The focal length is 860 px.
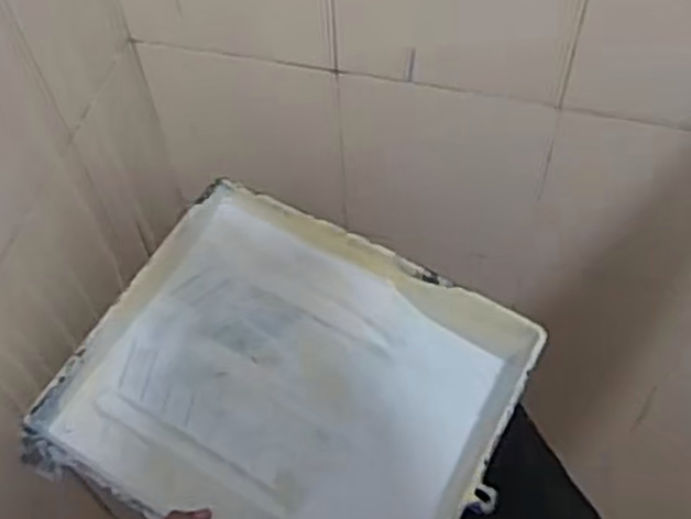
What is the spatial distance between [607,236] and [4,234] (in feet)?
1.936

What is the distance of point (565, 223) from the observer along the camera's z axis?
888mm

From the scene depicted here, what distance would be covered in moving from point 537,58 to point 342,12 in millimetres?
167

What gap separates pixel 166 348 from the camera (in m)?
0.749

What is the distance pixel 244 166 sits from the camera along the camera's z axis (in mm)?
1033

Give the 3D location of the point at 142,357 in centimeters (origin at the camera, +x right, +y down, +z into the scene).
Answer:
(-17.5, 8.5, 74.2)

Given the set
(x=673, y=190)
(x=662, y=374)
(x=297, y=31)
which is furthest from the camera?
(x=662, y=374)

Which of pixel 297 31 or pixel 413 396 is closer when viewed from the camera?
pixel 413 396

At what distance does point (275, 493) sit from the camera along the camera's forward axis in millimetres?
700

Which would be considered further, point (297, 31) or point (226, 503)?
point (297, 31)

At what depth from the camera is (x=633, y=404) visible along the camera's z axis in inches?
45.60

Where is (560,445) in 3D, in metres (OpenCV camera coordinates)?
(0.302, 0.262, 1.221)

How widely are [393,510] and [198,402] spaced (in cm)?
18.5

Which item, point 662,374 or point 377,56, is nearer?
point 377,56

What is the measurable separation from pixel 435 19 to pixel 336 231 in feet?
0.657

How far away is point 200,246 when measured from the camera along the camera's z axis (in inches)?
30.70

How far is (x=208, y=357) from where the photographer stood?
0.750 meters

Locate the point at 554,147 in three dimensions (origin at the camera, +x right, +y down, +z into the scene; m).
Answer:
(0.188, -0.101, 0.783)

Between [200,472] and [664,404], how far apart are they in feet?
2.262

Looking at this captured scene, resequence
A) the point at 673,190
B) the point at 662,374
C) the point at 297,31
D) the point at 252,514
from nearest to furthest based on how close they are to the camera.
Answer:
the point at 252,514
the point at 673,190
the point at 297,31
the point at 662,374

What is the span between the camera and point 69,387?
71.2cm

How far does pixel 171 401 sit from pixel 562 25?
1.467ft

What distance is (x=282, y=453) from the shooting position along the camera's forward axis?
715mm
